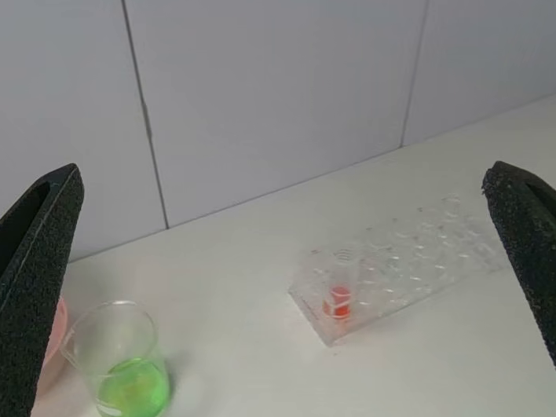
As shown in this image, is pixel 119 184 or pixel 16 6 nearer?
pixel 16 6

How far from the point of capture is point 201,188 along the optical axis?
68.8 cm

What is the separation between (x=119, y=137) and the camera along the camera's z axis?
575 millimetres

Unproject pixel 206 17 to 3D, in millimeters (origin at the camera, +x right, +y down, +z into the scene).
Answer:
(-78, -207, 540)

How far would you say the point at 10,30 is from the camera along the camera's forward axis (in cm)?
44.9

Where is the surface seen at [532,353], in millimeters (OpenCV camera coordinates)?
(268, 154, 559)

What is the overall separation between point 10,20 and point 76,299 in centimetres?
33.0

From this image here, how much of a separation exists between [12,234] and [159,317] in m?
0.523

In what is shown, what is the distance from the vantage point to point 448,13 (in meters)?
0.712

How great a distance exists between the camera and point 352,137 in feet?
2.527

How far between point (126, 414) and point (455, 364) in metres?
0.340

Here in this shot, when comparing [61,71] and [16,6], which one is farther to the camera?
[61,71]

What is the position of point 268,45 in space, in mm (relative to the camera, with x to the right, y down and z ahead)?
(-13, -194, 599)

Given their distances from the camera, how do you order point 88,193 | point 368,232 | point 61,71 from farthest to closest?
point 368,232 → point 88,193 → point 61,71

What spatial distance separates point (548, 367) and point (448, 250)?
0.563 feet

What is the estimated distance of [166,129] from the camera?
23.72 inches

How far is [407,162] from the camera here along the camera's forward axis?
0.802m

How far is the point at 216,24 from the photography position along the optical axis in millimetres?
551

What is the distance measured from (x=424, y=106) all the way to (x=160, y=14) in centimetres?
46.0

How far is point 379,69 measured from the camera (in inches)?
28.05

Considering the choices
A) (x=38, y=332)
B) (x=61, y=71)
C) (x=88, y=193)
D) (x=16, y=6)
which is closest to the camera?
(x=38, y=332)

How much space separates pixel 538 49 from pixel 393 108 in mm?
293

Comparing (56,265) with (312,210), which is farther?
(312,210)
